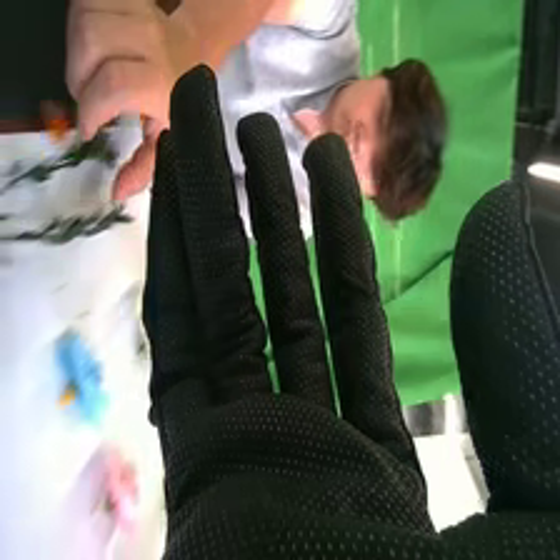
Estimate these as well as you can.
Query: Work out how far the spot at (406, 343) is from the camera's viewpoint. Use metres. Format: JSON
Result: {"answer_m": 1.36}
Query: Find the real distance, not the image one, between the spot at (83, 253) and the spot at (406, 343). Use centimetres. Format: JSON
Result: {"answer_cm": 138}
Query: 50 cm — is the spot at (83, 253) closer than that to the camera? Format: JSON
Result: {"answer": true}
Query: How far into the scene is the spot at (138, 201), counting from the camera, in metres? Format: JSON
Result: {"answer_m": 0.30}
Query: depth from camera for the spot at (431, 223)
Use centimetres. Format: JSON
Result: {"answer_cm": 124}
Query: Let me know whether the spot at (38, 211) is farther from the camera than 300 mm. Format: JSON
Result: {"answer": false}
